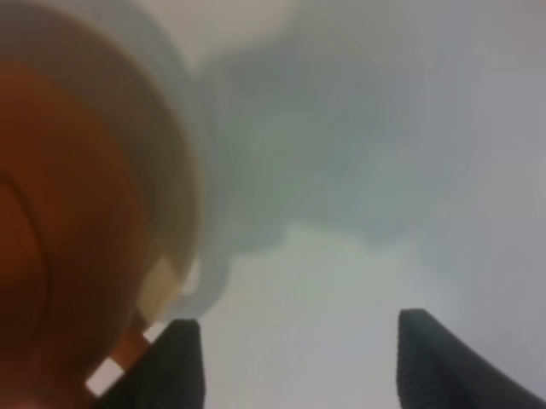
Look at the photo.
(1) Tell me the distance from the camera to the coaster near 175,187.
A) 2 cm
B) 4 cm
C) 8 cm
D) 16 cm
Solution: D)
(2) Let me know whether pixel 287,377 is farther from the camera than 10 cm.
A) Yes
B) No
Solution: A)
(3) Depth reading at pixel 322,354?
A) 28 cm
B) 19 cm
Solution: B)
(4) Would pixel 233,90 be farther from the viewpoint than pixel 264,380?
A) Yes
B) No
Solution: B)
